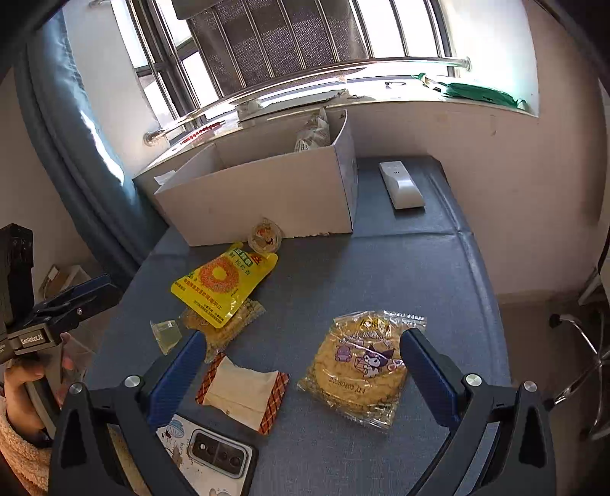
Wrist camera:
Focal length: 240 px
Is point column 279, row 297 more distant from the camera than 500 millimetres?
No.
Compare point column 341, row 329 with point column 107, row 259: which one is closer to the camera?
point column 341, row 329
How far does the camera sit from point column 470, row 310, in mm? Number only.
180
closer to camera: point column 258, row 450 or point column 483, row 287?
point column 258, row 450
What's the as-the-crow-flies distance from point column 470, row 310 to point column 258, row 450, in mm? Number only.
230
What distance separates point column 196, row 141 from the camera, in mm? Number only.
589
